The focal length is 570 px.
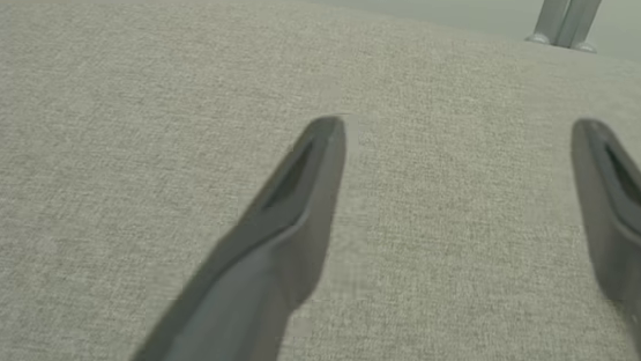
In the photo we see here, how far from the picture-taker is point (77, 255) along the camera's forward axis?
0.801 feet

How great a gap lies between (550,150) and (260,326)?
0.27 meters

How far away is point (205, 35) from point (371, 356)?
0.794ft

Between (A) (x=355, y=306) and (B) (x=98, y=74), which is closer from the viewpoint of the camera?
(A) (x=355, y=306)

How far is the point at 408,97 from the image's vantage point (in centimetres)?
33.4

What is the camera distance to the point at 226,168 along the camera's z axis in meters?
0.28

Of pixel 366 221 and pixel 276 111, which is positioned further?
pixel 276 111

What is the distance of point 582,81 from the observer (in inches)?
14.69

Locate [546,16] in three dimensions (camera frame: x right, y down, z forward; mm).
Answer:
(301, -218, 696)

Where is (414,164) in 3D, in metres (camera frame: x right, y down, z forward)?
(0.048, -0.008, 0.289)

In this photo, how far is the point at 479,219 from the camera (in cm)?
26.5

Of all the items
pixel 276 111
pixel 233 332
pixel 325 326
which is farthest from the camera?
pixel 276 111

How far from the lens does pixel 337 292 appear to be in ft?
0.77

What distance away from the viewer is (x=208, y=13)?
0.41 meters

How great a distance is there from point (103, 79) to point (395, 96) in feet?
0.53

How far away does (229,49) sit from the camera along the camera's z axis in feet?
1.19

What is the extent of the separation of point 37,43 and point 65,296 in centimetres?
18.8

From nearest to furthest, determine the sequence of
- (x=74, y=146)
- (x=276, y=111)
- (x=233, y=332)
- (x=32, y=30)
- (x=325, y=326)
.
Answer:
(x=233, y=332), (x=325, y=326), (x=74, y=146), (x=276, y=111), (x=32, y=30)

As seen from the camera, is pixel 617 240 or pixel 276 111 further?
pixel 276 111

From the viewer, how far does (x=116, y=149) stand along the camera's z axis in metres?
0.29

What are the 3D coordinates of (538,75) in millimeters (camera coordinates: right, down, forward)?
(152, -73, 371)

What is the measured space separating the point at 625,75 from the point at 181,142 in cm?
31.5
